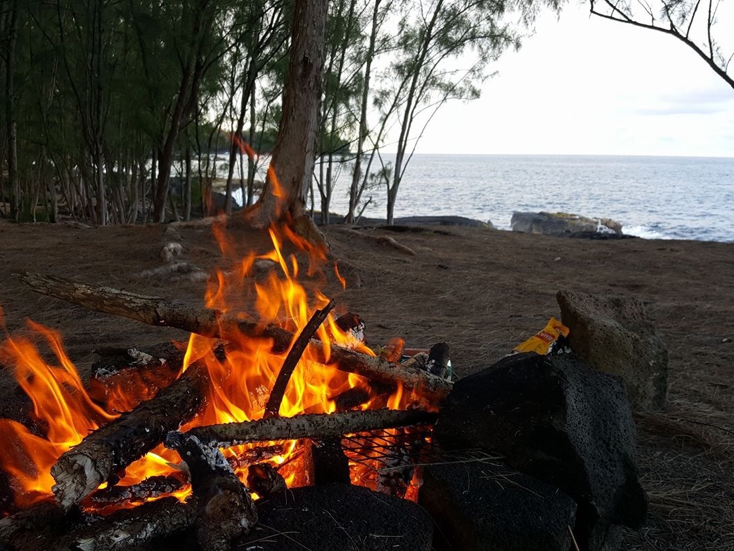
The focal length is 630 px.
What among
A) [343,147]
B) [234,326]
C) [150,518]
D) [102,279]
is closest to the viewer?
[150,518]

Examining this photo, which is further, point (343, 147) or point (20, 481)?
point (343, 147)

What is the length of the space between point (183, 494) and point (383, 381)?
3.77 feet

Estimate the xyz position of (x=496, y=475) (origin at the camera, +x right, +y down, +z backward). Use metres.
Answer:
(0.49, 0.76, -2.40)

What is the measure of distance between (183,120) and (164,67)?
5.81 feet

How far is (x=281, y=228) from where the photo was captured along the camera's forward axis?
940cm

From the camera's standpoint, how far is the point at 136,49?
626 inches

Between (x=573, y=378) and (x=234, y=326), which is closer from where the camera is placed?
(x=573, y=378)

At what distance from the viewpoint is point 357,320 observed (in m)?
3.84

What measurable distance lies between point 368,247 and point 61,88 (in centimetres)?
1065

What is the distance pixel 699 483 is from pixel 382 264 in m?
6.64

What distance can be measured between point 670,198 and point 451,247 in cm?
6020

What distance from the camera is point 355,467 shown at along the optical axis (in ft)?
8.84

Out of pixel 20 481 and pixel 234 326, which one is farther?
pixel 234 326

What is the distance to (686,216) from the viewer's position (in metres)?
45.2

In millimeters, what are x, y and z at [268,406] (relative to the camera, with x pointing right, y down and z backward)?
(-443, 585, -2796)

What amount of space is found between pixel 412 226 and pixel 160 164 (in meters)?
5.89

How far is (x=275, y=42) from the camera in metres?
15.9

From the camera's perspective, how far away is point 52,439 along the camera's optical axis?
2701 mm

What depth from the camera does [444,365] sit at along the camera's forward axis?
13.0 ft

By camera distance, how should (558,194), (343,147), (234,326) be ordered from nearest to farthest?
1. (234,326)
2. (343,147)
3. (558,194)

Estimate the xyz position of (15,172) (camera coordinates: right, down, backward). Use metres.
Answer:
(-8.87, -2.60, -15.55)

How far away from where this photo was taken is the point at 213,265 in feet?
27.5
